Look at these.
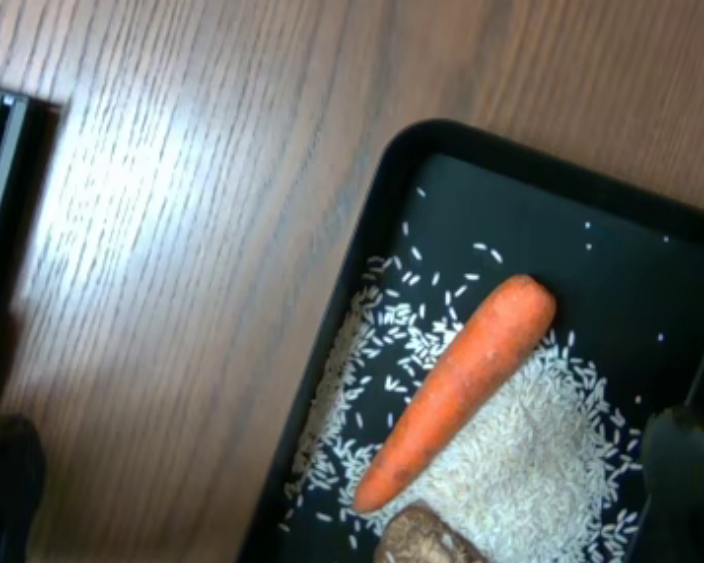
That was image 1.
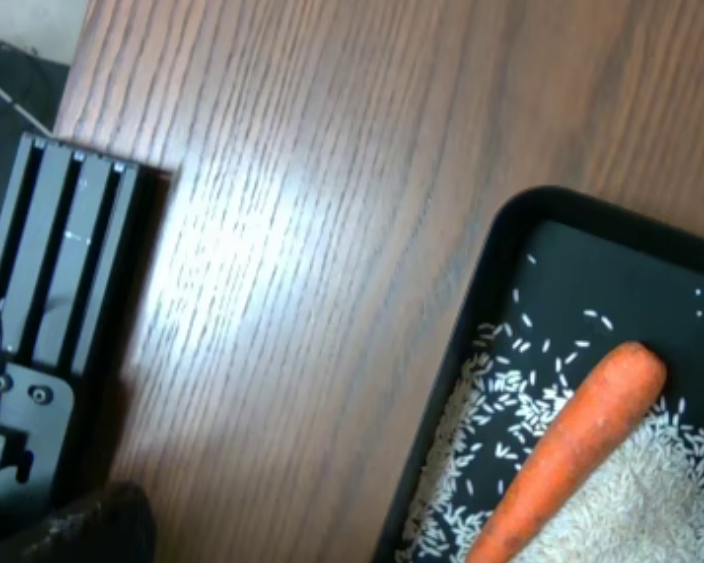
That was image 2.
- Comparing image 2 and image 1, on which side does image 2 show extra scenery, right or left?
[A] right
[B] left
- B
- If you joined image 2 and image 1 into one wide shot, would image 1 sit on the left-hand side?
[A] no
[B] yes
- A
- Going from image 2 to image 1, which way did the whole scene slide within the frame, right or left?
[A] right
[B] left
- B
